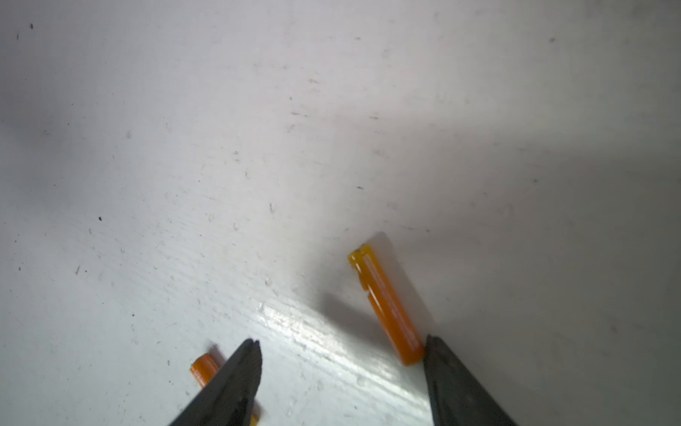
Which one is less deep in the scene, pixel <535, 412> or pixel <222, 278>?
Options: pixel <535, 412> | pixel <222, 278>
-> pixel <535, 412>
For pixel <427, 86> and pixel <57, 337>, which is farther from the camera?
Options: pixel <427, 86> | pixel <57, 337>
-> pixel <57, 337>
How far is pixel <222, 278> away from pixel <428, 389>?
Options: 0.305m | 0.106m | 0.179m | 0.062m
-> 0.106m
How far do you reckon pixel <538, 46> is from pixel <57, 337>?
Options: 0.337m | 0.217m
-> 0.337m
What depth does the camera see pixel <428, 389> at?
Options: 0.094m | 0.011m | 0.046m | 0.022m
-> 0.094m
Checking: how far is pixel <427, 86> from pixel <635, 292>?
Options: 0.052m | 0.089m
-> 0.089m
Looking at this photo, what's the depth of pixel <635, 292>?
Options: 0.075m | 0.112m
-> 0.075m
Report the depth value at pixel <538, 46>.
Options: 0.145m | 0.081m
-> 0.081m
